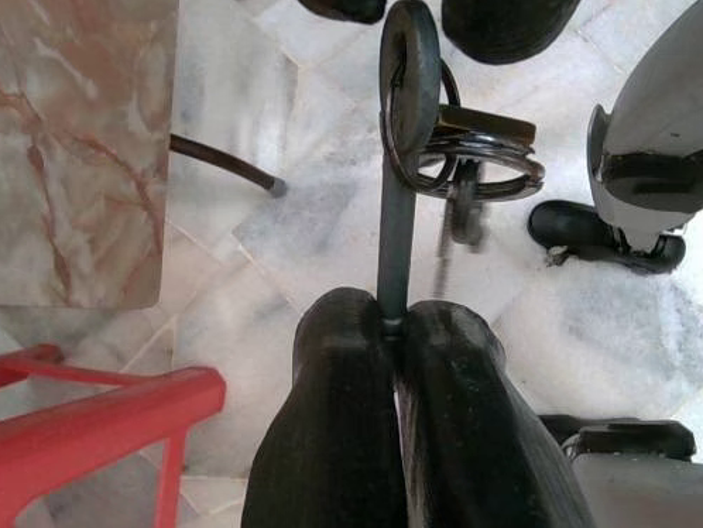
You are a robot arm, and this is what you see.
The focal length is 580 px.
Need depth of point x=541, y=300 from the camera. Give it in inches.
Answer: ~29.9 inches
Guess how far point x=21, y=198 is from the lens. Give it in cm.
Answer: ~44.7 centimetres
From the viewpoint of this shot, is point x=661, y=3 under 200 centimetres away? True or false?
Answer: true
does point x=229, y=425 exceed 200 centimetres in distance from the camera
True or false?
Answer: false
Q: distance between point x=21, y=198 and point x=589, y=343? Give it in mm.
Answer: ~657 millimetres
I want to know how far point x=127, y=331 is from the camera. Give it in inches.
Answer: ~35.1 inches
